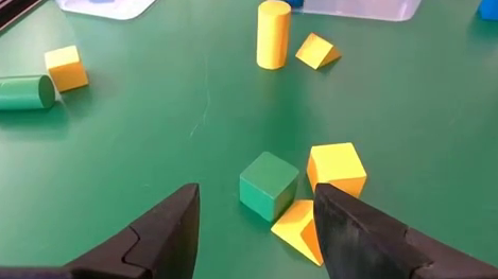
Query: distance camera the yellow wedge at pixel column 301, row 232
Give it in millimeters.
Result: about 214 millimeters
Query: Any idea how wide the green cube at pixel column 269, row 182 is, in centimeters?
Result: about 3.9 centimeters
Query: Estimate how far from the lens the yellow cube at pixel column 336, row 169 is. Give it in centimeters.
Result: about 22.9 centimeters
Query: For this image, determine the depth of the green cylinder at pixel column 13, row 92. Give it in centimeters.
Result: about 31.0 centimeters
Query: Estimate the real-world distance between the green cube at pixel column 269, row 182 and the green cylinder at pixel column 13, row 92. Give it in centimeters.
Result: about 24.9 centimeters
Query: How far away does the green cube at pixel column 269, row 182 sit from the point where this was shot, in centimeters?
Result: about 22.4 centimeters
